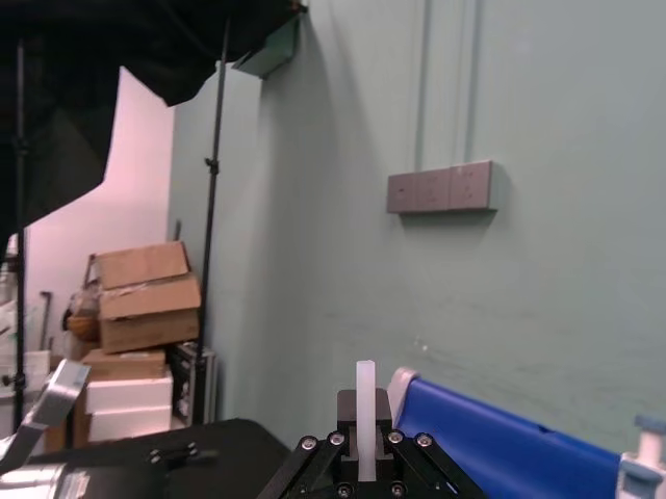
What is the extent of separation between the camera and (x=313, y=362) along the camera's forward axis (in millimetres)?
1206

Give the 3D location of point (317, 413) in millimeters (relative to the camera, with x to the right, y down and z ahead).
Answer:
(-55, 453, 1176)

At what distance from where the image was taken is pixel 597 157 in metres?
0.625

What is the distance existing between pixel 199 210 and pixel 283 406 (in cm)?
118.2

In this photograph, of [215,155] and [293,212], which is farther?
[293,212]

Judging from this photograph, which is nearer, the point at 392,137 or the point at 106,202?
the point at 392,137

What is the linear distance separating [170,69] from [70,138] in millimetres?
342

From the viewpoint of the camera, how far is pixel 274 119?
1460mm

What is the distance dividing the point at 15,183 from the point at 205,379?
3.254 feet

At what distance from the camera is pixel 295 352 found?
50.69 inches

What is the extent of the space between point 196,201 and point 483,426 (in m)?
2.050

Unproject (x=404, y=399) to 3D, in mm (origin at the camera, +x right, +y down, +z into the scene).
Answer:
(65, 139, 395)

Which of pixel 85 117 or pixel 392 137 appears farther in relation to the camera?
pixel 85 117

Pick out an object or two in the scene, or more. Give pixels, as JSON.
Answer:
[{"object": "rod", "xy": [365, 400]}]

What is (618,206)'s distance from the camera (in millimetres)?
600

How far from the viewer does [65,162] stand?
3.685 feet

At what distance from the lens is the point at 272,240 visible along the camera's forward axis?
1437 millimetres

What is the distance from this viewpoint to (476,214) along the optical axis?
0.791 metres
